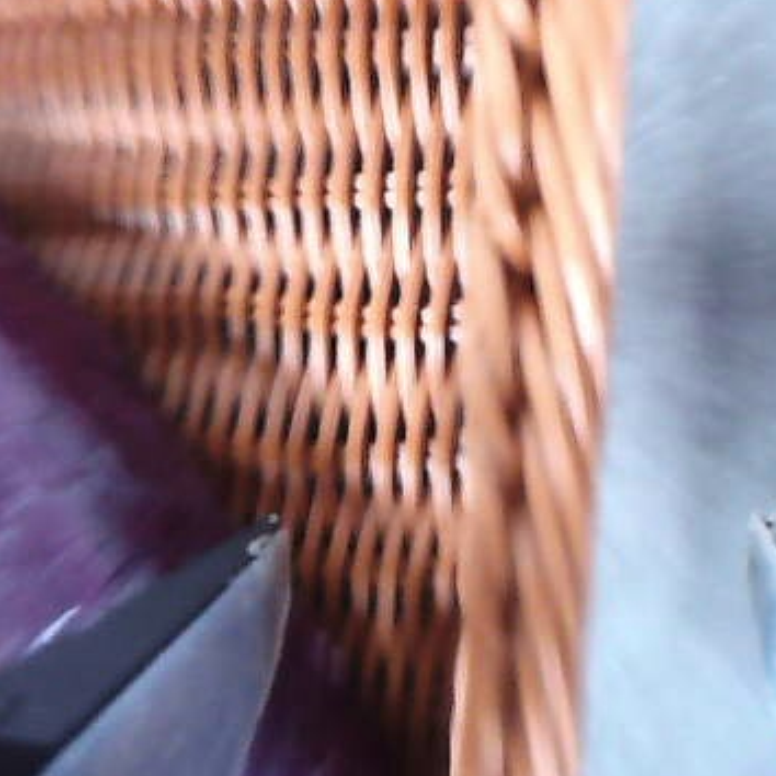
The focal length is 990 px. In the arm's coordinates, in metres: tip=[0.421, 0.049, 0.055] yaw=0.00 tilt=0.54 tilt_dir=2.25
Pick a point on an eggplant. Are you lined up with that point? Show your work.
Eggplant: pixel (14, 424)
Going straight down, the gripper lands at: (536, 542)
Gap right in the image ≈ -0.074 m
Gap up in the image ≈ 0.015 m
Image right, in the arm's axes = (cos(yaw), sin(yaw)) = (cos(0.00), sin(0.00)) = (1.000, 0.000)
Image up, in the arm's axes = (-sin(yaw), cos(yaw)) = (0.000, 1.000)
Move = gap right × image right + gap up × image up = -0.074 × (1.000, 0.000) + 0.015 × (0.000, 1.000) = (-0.074, 0.015) m
New position = tip + move = (0.421, 0.049) + (-0.074, 0.015) = (0.347, 0.064) m
Distance to move = √((-0.074)² + 0.015²) = 0.076 m
Lined up (within 0.02 m)? 0.076 ≥ 0.02, so no
